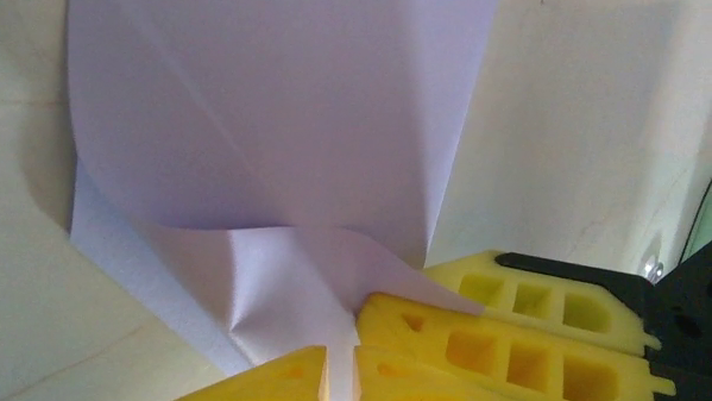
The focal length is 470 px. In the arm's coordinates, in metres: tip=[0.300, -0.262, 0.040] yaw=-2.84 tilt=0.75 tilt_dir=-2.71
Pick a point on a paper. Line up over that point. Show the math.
Paper: pixel (284, 89)
Going straight down, the gripper lands at: (279, 325)
Gap right in the image ≈ 0.006 m
Gap up in the image ≈ 0.053 m
Image right, in the arm's axes = (cos(yaw), sin(yaw)) = (cos(-2.84), sin(-2.84)) = (-0.955, -0.297)
Image up, in the arm's axes = (-sin(yaw), cos(yaw)) = (0.297, -0.955)
Move = gap right * image right + gap up * image up = 0.006 * (-0.955, -0.297) + 0.053 * (0.297, -0.955) = (0.010, -0.052) m
Target = tip + move = (0.300, -0.262) + (0.010, -0.052) = (0.310, -0.314) m
Distance to move = sqrt(0.010^2 + (-0.052)^2) = 0.053 m
Already lined up (within 0.02 m)? 0.053 >= 0.02, so no
